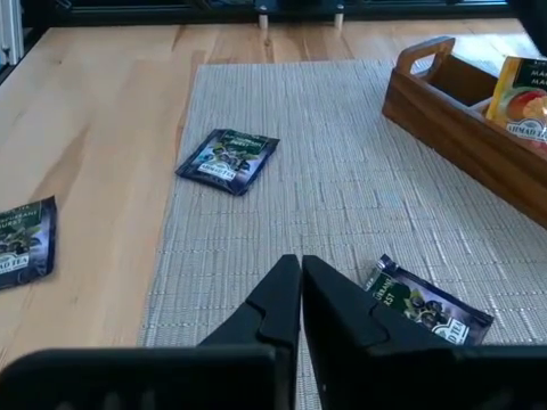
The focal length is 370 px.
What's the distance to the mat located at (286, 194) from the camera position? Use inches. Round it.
About 12 inches.

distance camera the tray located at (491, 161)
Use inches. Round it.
About 12 inches.

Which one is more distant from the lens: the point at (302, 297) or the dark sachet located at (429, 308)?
The dark sachet located at (429, 308).

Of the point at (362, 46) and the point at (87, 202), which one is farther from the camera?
The point at (362, 46).

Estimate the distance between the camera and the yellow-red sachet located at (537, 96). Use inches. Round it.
About 11 inches.

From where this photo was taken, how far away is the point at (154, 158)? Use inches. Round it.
About 13 inches.

